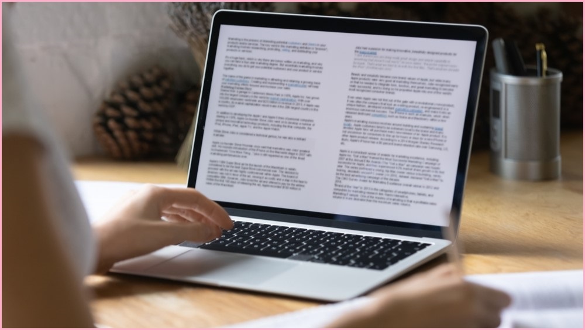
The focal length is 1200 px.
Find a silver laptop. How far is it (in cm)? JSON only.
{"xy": [329, 151], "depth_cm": 121.1}
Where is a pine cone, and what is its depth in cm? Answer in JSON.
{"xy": [136, 117], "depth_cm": 164.2}
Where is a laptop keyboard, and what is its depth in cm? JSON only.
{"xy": [313, 245], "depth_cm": 112.3}
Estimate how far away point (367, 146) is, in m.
1.194
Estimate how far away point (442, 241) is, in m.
1.142
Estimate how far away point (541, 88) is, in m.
1.443
